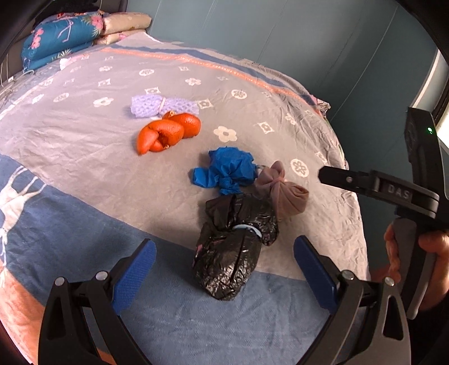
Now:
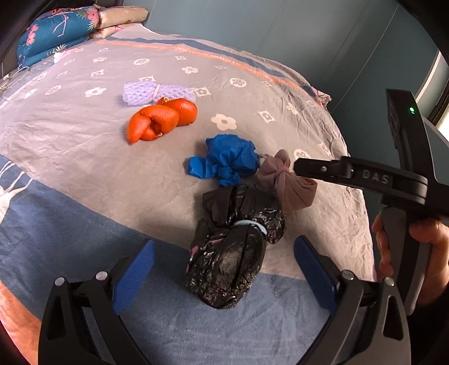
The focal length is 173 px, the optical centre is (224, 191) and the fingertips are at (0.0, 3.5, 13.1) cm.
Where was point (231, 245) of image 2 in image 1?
[230, 245]
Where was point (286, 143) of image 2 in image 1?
[283, 153]
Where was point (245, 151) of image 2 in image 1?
[244, 163]
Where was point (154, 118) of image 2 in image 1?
[161, 132]
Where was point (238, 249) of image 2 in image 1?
[236, 248]
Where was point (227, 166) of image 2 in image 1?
[227, 177]
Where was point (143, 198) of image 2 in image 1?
[153, 204]
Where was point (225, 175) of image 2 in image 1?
[225, 185]
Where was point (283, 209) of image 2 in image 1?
[277, 215]
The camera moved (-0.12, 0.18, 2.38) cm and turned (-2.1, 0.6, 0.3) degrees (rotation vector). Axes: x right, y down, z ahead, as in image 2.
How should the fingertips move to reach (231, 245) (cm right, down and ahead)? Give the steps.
Match in image 1: (230, 245)
Lens distortion: small
Corrected for the turn = (230, 245) rotated by (2.1, -0.6, -0.3) degrees = (228, 238)
Disparity in y = 238 − 245 = -7 px, too small to triangulate
Depth by eye ≈ 11.8 cm
Right of the camera = (x − centre x) × depth / focal length = (231 − 224) × 11.8 / 173 = 0.5 cm
Down from the camera = (y − centre y) × depth / focal length = (245 − 191) × 11.8 / 173 = 3.7 cm
From the fingertips = (right, down, depth) − fingertips = (0.5, 3.7, 11.8) − (0.0, 3.5, 13.1) = (0.5, 0.2, -1.3) cm
Would the fingertips close on that exact spot? yes
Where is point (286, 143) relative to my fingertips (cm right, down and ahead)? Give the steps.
Match in image 1: (283, 153)
Lens distortion: small
Corrected for the turn = (283, 153) rotated by (2.1, -0.6, -0.3) degrees = (281, 146)
Disparity in x = 281 − 286 = -5 px, too small to triangulate
Depth by eye ≈ 30.8 cm
Right of the camera ≈ 11.8 cm
Down from the camera ≈ -9.2 cm
From the fingertips = (right, down, depth) − fingertips = (11.8, -9.2, 30.8) − (0.0, 3.5, 13.1) = (11.8, -12.7, 17.7) cm
Would the fingertips close on that exact spot? no
